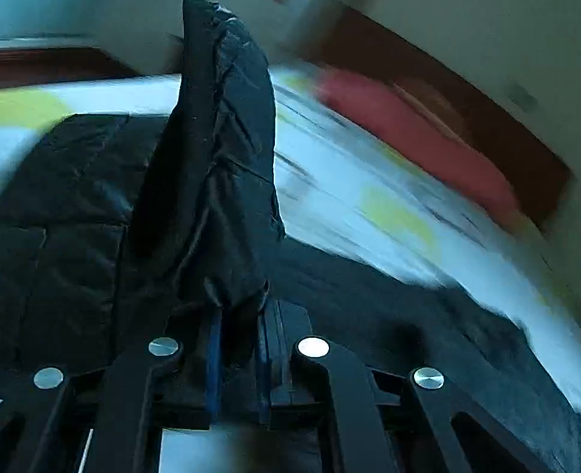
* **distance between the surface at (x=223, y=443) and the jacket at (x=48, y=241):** 6.8 inches
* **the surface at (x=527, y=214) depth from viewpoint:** 62.0 inches
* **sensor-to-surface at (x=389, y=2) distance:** 56.5 inches
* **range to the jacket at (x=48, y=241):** 8.3 inches
